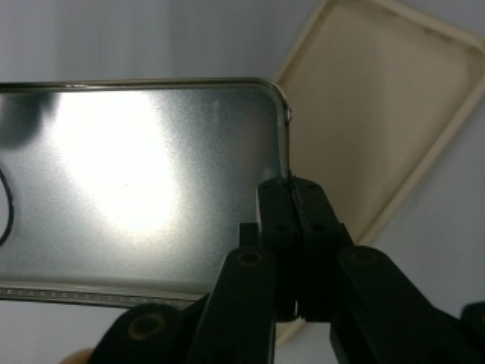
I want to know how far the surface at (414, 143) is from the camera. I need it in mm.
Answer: 143mm
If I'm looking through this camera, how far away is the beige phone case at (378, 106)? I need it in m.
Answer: 0.149m
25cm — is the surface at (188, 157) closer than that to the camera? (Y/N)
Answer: Y
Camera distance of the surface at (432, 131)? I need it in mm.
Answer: 139mm
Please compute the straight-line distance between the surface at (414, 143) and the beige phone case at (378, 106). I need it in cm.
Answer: 2.3cm
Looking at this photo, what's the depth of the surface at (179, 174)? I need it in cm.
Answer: 10.9cm
